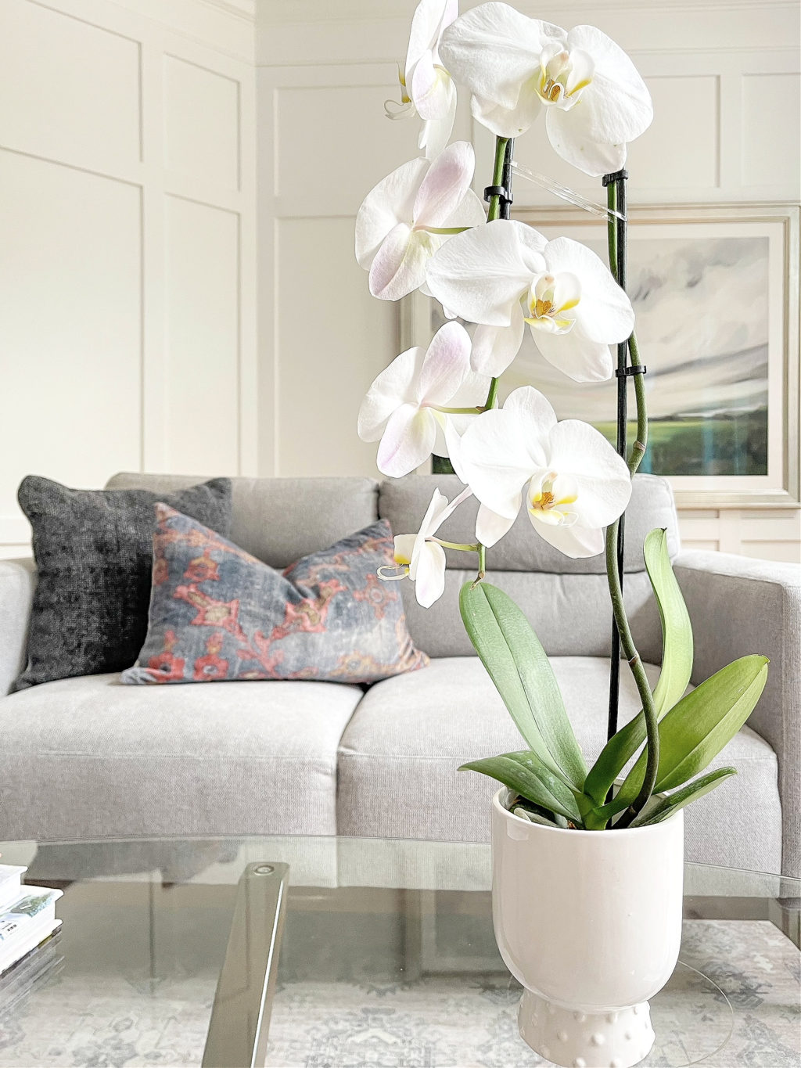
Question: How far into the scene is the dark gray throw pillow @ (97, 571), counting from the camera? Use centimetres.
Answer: 264.2

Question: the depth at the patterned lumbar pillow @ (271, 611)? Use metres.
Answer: 2.567

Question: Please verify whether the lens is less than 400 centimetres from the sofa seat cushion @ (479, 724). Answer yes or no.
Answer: yes

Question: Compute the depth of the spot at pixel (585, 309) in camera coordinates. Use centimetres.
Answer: 120.6

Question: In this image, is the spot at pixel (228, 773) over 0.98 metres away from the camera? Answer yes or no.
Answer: yes

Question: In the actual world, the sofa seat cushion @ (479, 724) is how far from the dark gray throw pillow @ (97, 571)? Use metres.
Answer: 0.896

